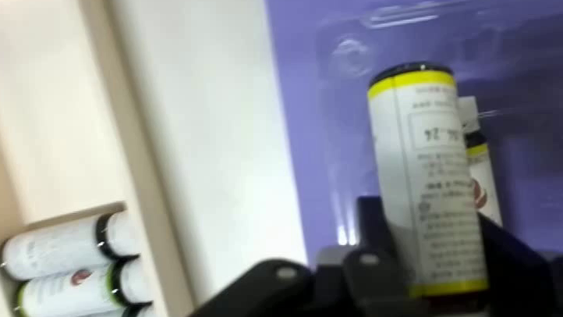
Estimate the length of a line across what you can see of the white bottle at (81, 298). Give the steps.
Real span ≈ 2.2 cm
Edges: (76, 270), (84, 315)
Span in pixels = √((84 - 76)² + (315 - 270)²) = 46 px
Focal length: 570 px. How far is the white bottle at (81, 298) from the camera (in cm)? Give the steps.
Depth = focal length · real span / span in pixels = 570 · 2.2 / 46 = 27.3 cm
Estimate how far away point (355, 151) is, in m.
0.256
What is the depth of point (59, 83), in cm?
28.8
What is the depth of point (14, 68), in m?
0.293
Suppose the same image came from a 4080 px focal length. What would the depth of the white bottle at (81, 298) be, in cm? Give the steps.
Depth = focal length · real span / span in pixels = 4080 · 2.2 / 46 = 195.1 cm
